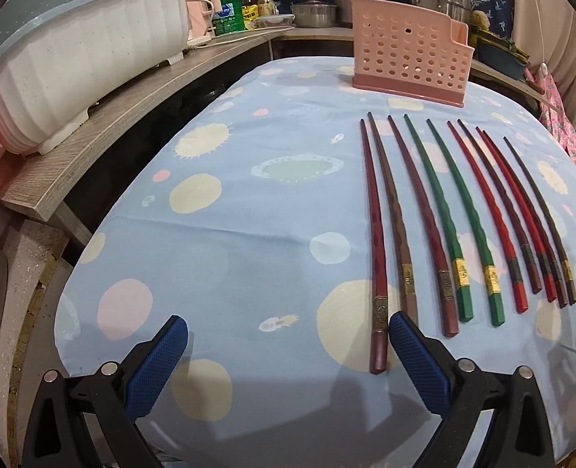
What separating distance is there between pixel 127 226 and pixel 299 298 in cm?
15.6

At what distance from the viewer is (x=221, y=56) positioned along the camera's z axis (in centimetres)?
32.5

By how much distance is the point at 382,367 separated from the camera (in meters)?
0.101

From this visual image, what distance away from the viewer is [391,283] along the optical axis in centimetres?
12.9

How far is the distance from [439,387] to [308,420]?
62 millimetres

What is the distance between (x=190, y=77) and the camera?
27.5 cm

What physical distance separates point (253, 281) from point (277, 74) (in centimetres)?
39.5

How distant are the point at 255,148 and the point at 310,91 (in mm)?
157

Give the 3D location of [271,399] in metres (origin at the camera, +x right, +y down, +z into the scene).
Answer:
(-0.008, 0.078, 0.097)

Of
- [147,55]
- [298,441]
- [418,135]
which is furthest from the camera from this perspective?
[147,55]

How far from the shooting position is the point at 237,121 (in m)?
0.264

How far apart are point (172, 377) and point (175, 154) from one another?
21.7 cm

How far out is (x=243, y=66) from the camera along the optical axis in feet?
1.813

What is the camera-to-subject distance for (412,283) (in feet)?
0.412

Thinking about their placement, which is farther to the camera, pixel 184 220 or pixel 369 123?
pixel 369 123

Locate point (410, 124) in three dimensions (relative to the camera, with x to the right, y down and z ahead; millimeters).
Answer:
(135, -123, 231)

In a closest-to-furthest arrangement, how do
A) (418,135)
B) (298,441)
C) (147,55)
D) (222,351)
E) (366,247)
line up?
(298,441), (222,351), (366,247), (418,135), (147,55)

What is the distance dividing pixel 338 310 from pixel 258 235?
70 mm

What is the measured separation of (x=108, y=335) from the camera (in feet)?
0.393

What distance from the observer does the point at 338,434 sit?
0.273 feet

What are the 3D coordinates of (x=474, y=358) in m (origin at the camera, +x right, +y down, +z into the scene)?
(0.102, 0.067, 0.093)

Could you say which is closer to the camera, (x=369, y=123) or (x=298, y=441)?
(x=298, y=441)

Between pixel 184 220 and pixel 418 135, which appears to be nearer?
pixel 184 220
